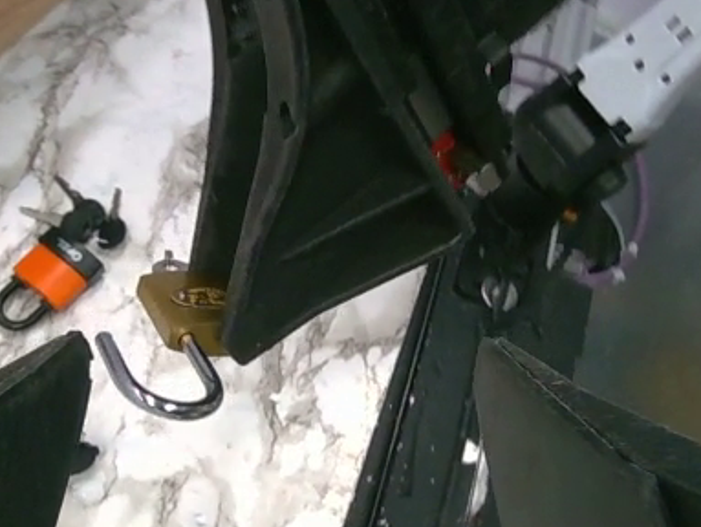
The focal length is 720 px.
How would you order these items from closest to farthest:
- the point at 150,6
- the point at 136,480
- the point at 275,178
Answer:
the point at 275,178 → the point at 136,480 → the point at 150,6

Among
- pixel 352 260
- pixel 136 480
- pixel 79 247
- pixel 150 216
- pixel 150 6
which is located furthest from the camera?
pixel 150 6

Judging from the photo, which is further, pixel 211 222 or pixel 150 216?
pixel 150 216

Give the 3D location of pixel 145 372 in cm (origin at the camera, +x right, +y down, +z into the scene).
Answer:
(-13.7, 7.3, 47.1)

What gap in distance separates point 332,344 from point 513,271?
0.17 m

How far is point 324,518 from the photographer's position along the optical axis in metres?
0.46

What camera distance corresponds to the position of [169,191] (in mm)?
537

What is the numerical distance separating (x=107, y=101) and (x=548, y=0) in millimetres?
443

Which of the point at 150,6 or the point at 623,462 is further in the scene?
the point at 150,6

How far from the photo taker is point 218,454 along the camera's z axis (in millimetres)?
462

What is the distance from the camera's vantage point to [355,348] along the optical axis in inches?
20.64

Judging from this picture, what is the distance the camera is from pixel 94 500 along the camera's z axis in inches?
16.84

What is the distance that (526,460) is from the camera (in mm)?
118

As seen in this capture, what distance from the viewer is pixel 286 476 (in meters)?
0.47

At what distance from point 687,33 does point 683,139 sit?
308 millimetres

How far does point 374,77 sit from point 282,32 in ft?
0.08

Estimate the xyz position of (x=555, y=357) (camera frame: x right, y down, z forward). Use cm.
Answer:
(15.9, 7.4, 56.7)

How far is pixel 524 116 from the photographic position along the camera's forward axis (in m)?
0.51

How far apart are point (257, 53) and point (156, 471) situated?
322 millimetres

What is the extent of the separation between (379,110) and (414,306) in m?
0.38

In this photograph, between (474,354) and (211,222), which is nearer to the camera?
(211,222)

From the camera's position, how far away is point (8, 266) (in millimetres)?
475

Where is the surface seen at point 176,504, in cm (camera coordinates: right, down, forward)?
(-10.9, 15.1, 44.1)
